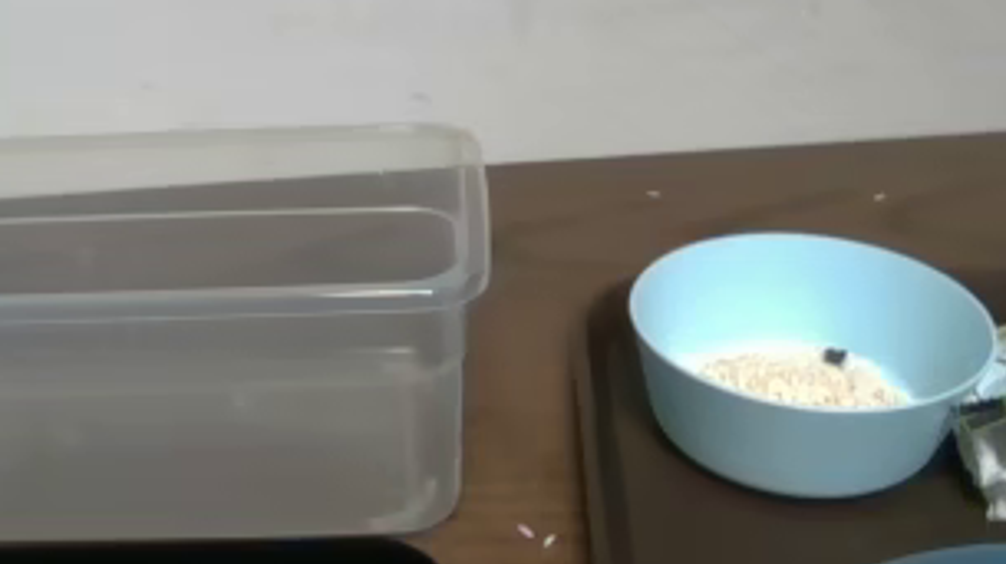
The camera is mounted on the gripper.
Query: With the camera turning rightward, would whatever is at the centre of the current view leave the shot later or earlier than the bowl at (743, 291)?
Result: earlier
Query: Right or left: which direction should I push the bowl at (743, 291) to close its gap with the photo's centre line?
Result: left
